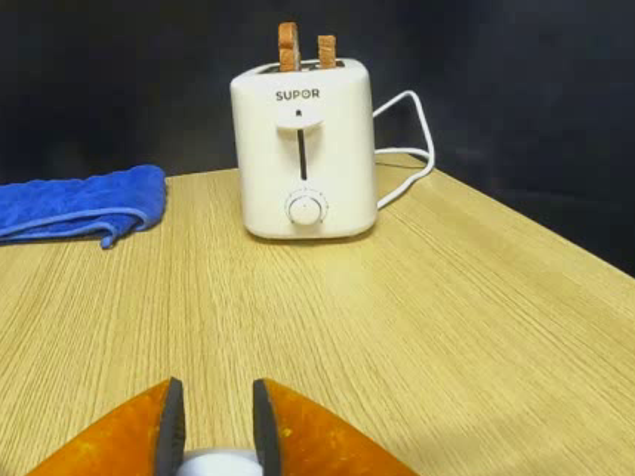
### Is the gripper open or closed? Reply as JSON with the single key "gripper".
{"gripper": "open"}

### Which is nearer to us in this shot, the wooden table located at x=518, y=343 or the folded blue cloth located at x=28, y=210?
wooden table

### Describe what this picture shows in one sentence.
A white toaster with two slices of bread sticking out of it stands on a light wooden table near a blue cloth, with orange gripper fingers in the foreground.

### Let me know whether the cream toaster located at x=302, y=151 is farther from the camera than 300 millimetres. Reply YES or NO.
YES

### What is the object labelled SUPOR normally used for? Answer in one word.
Toasting

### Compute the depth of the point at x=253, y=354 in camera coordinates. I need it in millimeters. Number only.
309

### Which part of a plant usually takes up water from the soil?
The roots usually take up water from the soil.

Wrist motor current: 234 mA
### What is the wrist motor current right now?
The wrist motor current is 234 mA.

